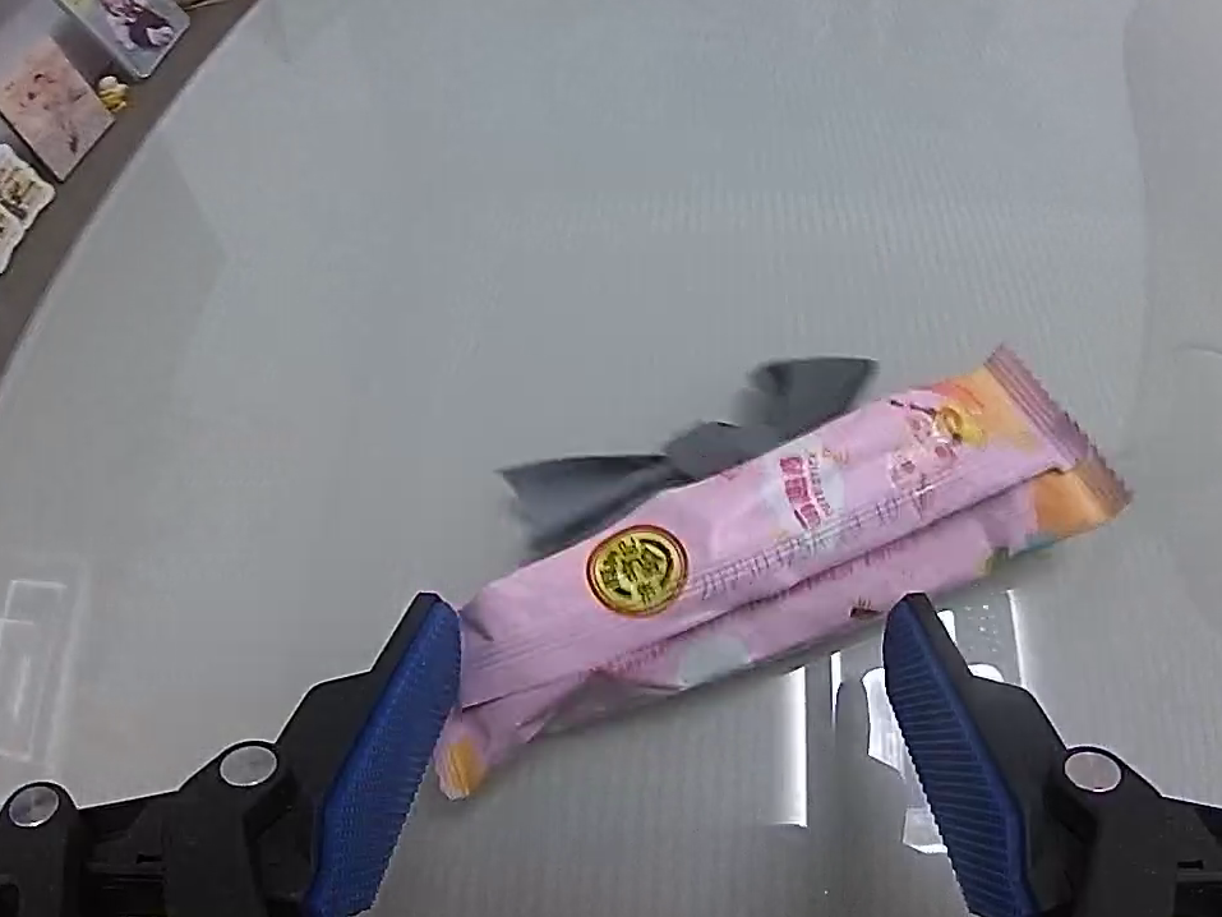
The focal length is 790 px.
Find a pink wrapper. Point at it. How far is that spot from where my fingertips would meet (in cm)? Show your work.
Where the fingertips would meet: at (677, 645), depth ≈ 12.9 cm
Pink wrapper: at (904, 494), depth ≈ 12.0 cm
Forward = object depth − fingertip depth = 12.0 − 12.9 = -0.9 cm
Right of the fingertips ≈ 3.6 cm
Down from the fingertips ≈ -2.6 cm
Distance = √(forward² + right² + down²) = √((-0.9)² + 3.6² + (-2.6)²) = 4.5 cm
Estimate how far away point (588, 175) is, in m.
0.193
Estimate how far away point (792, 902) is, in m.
0.103
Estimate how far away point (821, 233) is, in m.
0.179
